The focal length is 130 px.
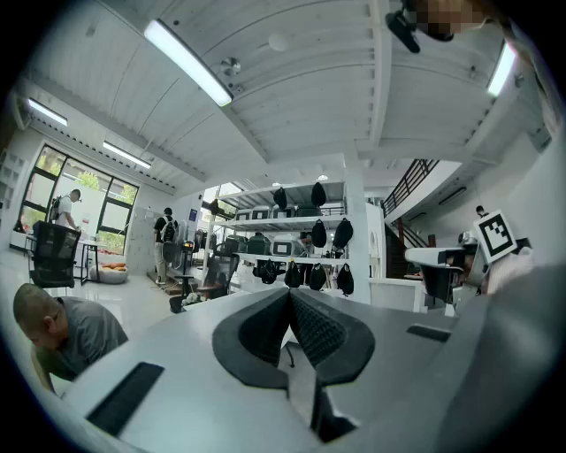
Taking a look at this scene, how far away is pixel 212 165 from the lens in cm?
316.2

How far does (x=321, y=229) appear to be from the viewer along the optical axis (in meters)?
1.365

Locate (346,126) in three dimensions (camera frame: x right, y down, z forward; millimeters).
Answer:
(1068, -1721, 1910)

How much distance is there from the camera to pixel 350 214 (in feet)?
4.459

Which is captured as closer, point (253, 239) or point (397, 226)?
point (253, 239)

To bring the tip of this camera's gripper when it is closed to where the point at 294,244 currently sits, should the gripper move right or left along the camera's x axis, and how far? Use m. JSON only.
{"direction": "right", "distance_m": 0.098}

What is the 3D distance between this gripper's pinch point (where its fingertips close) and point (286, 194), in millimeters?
1954

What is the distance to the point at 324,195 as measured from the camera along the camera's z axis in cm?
149.5

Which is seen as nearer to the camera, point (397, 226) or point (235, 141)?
point (235, 141)

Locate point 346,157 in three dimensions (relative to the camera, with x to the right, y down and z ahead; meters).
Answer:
(1.061, -1.169, 2.063)

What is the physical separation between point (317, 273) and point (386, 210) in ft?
25.411

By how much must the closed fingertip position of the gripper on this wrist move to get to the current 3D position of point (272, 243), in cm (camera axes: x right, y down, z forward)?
(-16.6, 18.7, 158.5)

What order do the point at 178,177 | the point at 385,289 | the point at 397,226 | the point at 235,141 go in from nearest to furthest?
1. the point at 385,289
2. the point at 235,141
3. the point at 178,177
4. the point at 397,226

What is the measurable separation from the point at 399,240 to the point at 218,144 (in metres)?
7.862

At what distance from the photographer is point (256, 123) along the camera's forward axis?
1971 mm

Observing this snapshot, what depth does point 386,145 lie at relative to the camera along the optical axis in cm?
195.5

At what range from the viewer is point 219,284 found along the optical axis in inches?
56.61

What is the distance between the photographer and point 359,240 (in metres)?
1.669

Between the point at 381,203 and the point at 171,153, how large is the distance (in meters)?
9.387

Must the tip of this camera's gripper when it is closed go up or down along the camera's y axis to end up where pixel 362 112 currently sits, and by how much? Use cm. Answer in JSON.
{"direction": "up", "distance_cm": 184.0}

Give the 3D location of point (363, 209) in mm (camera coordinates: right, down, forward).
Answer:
(1126, -227, 1744)

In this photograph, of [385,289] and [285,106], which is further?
[285,106]

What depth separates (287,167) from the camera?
9.119 ft

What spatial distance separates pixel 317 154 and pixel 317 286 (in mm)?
2327

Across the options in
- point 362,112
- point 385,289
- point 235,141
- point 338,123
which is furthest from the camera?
point 235,141

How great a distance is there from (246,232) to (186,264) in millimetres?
1304

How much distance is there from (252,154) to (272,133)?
2.626 ft
